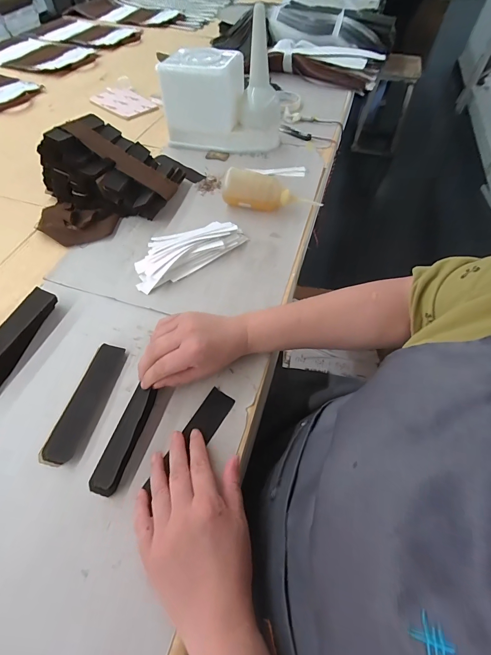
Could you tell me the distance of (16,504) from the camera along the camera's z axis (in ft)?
1.109

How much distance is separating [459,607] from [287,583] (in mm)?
154

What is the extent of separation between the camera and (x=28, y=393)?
39.9 centimetres

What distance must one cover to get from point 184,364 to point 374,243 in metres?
2.012

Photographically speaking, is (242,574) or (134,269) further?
(134,269)

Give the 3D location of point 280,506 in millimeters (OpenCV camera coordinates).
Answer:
(33, 170, 334)

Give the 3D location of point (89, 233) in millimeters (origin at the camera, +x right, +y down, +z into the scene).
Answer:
(-270, -164, 546)

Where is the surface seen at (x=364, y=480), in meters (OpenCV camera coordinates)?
(0.075, 0.095, 0.220)

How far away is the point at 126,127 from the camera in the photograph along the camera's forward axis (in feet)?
2.567

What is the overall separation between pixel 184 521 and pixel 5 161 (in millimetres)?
790

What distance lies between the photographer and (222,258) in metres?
0.523

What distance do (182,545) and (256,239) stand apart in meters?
0.430

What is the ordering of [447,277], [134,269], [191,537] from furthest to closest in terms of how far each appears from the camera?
[134,269]
[447,277]
[191,537]

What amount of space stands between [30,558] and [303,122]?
3.047 feet

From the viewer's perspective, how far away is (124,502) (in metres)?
0.338

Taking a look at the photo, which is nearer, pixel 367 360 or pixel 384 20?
pixel 367 360

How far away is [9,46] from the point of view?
1030 millimetres

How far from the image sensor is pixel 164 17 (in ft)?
4.046

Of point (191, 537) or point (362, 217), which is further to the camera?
point (362, 217)

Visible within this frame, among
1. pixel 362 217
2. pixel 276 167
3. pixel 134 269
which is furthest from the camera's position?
pixel 362 217

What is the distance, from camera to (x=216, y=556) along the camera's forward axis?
0.282 metres

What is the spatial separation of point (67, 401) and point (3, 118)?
0.813 meters

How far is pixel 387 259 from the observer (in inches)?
84.08
